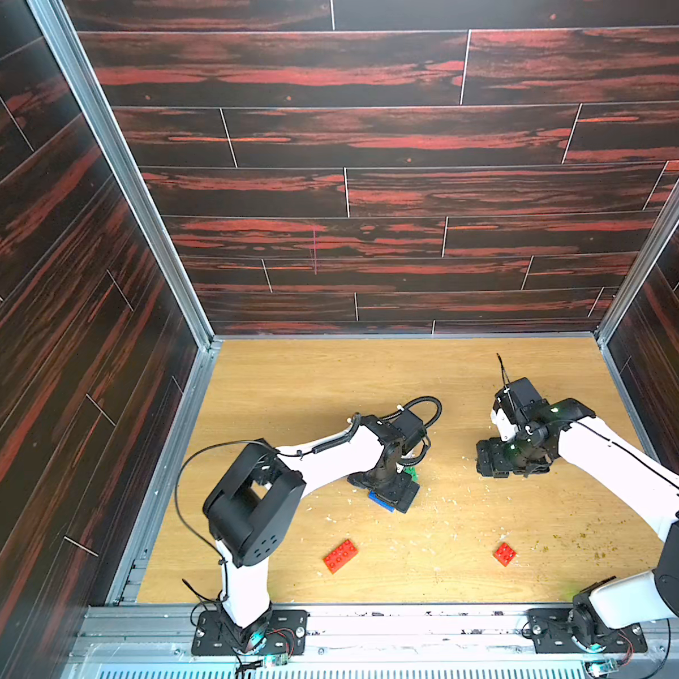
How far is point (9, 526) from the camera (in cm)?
61.8
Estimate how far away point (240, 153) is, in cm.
84.9
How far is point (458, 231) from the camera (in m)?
0.975
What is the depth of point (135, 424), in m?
0.929
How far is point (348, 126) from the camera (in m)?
0.800
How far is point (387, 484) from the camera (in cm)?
78.1
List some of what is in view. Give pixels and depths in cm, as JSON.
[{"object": "red lego brick", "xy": [343, 554], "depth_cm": 82.9}, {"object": "red small lego brick", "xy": [505, 554], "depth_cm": 82.6}]
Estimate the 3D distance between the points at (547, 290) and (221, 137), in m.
0.861
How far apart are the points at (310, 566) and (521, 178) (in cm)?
91.8
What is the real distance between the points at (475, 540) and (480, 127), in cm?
82.6
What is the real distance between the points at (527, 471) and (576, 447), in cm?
20.3
